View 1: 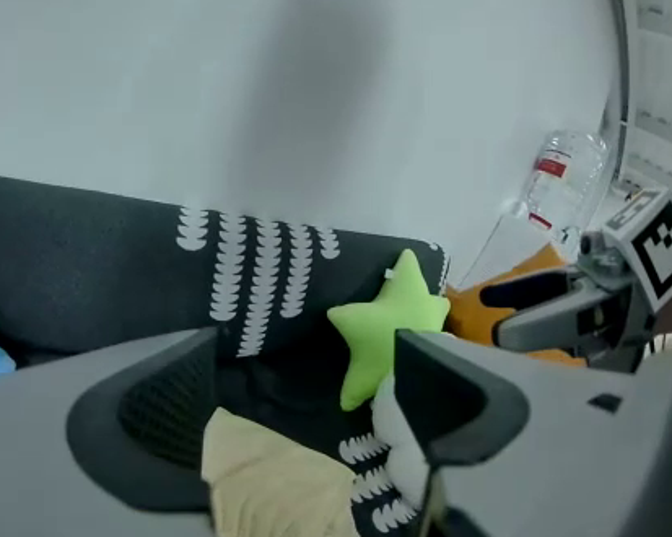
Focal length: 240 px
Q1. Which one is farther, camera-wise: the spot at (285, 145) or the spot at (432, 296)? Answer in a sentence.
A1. I think the spot at (432, 296).

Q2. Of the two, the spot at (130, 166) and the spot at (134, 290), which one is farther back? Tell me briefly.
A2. Probably the spot at (134, 290).

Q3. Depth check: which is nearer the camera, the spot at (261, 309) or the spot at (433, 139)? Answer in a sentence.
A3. The spot at (261, 309) is the nearer one.

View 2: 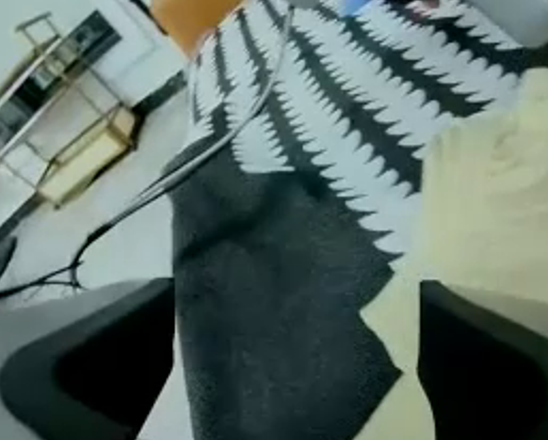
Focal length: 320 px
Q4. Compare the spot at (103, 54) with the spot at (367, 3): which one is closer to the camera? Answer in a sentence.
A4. It's the spot at (367, 3).

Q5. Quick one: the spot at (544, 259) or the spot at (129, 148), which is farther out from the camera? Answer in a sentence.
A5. The spot at (129, 148) sits farther back.

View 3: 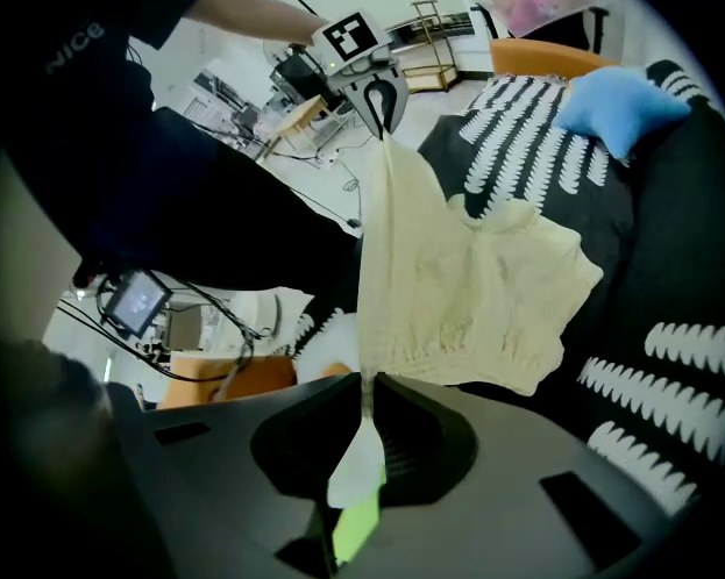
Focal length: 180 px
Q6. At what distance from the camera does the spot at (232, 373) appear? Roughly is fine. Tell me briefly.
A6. 37cm.

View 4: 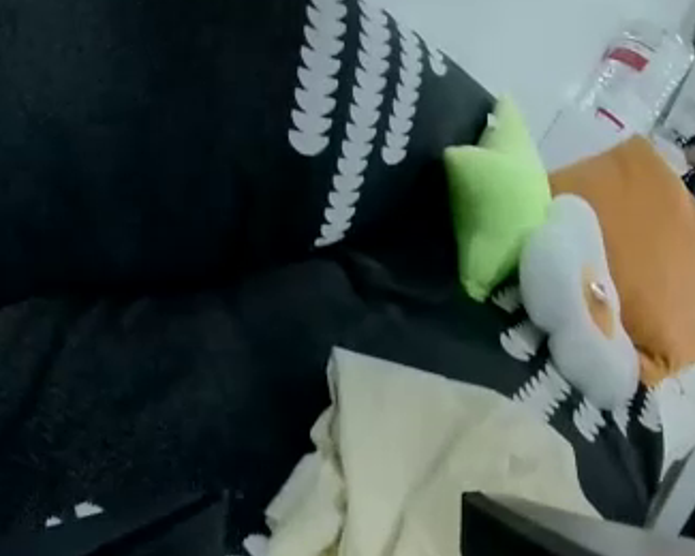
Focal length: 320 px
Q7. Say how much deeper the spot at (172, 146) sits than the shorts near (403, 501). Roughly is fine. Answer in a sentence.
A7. Depth difference is 9cm.

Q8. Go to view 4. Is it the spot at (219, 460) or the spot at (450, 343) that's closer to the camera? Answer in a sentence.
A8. It's the spot at (219, 460).

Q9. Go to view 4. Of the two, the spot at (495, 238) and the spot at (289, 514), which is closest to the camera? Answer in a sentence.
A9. I'd say the spot at (289, 514).

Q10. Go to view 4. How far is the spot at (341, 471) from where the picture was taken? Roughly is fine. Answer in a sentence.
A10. It's about 12cm away.

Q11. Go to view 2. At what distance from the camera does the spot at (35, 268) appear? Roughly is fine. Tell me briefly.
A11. Looks like 148cm.

